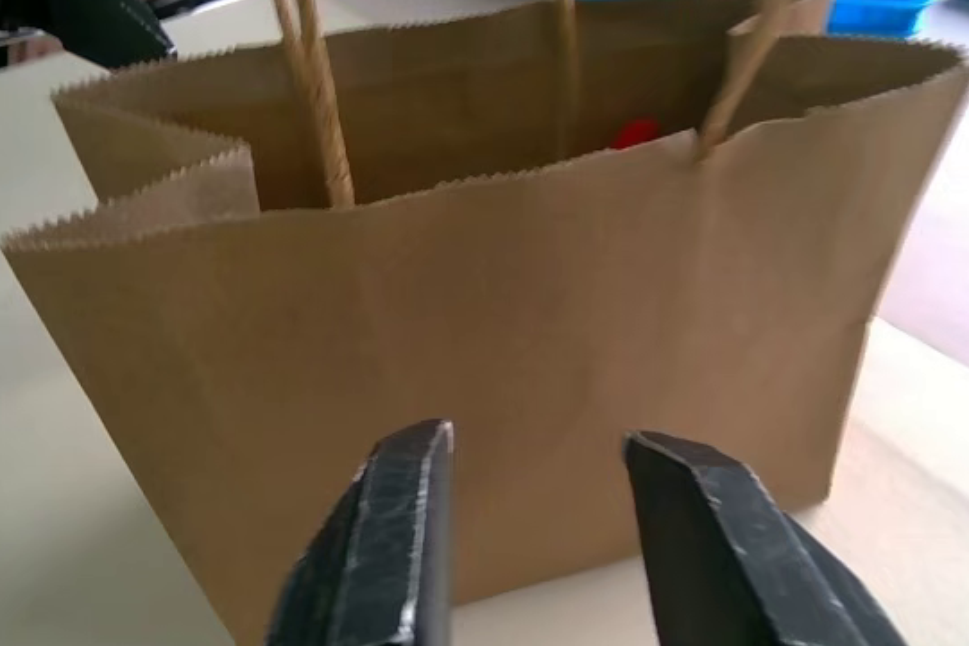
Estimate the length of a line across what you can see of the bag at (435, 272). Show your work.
Physical size ≈ 19.6 cm
Opposite edges: (75, 373), (950, 129)
Size in the image = √((950 - 75)² + (373 - 129)²) = 908 px
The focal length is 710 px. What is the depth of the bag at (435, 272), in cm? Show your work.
Distance from the camera = focal length · physical size / size in the image = 710 · 19.6 / 908 = 15.3 cm
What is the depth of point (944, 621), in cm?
20.3
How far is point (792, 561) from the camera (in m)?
0.07
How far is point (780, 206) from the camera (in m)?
0.16
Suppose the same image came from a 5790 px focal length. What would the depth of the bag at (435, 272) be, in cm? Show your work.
Distance from the camera = focal length · physical size / size in the image = 5790 · 19.6 / 908 = 125.0 cm
